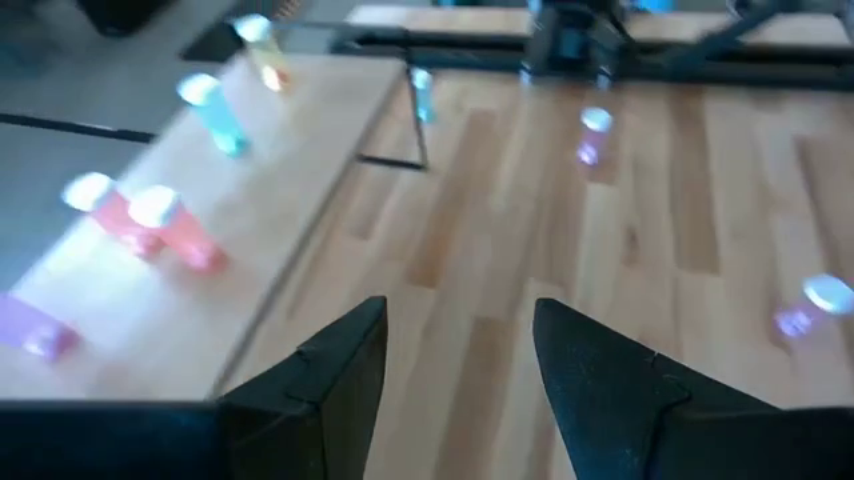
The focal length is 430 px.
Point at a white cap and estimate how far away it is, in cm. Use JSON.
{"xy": [829, 292], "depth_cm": 32.3}
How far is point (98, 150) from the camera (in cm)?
216.7
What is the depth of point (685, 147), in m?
0.508
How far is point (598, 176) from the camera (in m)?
0.499
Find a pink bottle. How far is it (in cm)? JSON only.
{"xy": [158, 211], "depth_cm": 25.5}
